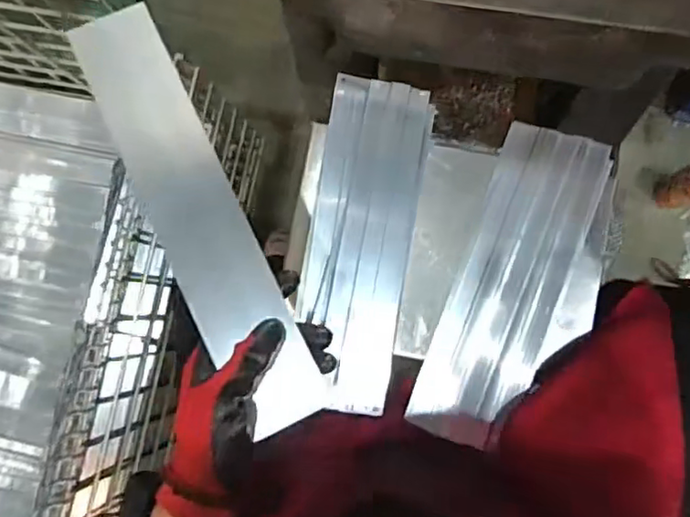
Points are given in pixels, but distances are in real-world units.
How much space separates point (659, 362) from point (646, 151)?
70.9 centimetres

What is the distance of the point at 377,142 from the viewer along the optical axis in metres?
0.622

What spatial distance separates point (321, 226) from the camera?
636mm

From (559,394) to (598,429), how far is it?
52 mm

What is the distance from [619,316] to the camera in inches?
23.71

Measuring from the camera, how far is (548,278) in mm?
609

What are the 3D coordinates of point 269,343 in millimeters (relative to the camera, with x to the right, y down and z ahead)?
(-52, 59, 422)

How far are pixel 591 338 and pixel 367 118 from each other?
0.317 meters

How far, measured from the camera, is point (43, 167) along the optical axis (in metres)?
1.215

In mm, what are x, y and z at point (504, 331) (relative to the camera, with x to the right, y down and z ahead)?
(161, 73, 610)

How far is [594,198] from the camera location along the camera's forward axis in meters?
0.614

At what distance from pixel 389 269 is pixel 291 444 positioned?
194 mm

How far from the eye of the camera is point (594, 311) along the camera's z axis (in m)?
0.608

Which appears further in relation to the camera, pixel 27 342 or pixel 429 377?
pixel 27 342

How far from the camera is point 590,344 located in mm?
596

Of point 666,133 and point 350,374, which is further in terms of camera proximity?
point 666,133

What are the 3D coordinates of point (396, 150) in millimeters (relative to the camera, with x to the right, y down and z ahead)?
(53, -111, 625)

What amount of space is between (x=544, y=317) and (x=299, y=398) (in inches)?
10.05

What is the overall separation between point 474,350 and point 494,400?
0.053m

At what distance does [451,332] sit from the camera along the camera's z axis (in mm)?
624

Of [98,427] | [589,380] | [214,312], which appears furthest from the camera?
[98,427]

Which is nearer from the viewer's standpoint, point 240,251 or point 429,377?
point 240,251

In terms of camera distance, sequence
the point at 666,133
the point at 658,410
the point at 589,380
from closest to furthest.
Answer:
the point at 658,410
the point at 589,380
the point at 666,133
